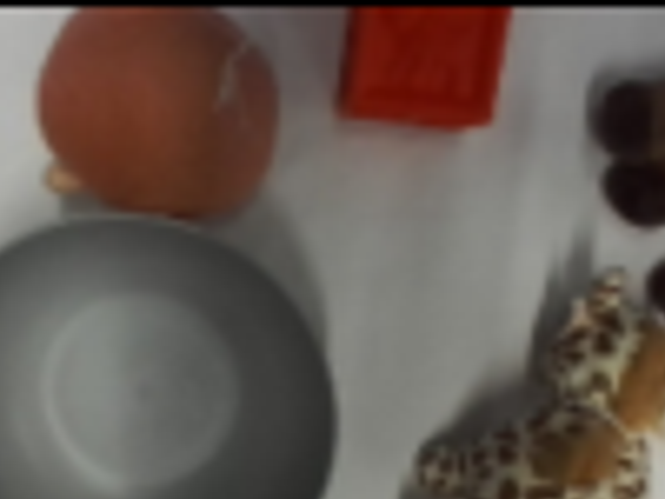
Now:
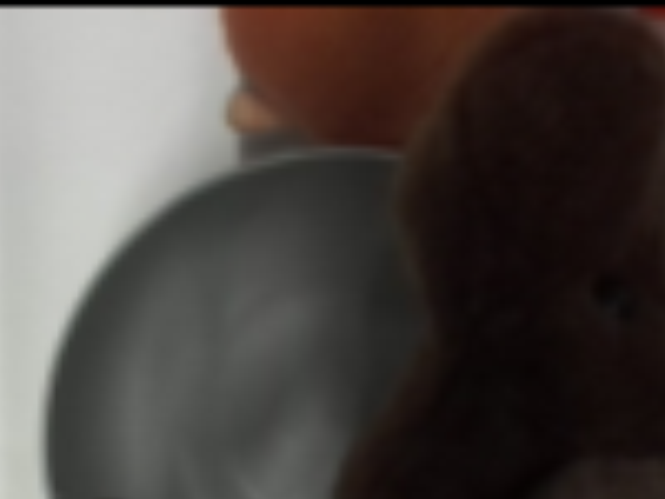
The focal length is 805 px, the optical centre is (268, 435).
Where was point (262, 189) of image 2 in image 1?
[72, 240]
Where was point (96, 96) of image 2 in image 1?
out of view
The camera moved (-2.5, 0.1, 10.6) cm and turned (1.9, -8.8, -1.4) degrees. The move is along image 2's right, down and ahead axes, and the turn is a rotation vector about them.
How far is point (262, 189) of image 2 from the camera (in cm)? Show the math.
Same point in image 1: (72, 240)
Lens distortion: small
Corrected for the turn = (72, 240) rotated by (-1.9, 8.8, 1.4) degrees = (204, 269)
Shift in y = 269 - 189 = 80 px
Pixels from centre = 269 - 435 = -166 px
Depth = (focal length * move down - pixels from centre * move ahead) / shift = (805 * 0.1 - (-166) * 10.6) / 80 = (80.5 - (-1759.6)) / 80 = 1840.1 / 80 = 23.0 cm
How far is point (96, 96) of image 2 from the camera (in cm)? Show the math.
Same point in image 1: out of view, so can't triangulate
Estimated depth: about 26.7 cm
